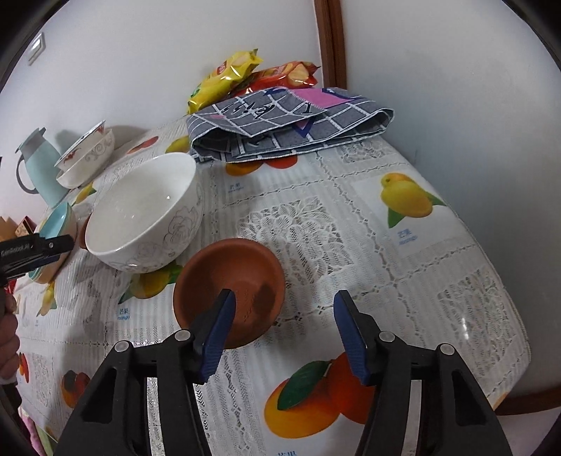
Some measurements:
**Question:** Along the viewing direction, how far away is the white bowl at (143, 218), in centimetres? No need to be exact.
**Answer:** 20

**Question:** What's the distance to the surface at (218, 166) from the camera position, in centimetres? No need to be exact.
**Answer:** 24

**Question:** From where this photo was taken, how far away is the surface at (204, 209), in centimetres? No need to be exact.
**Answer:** 21

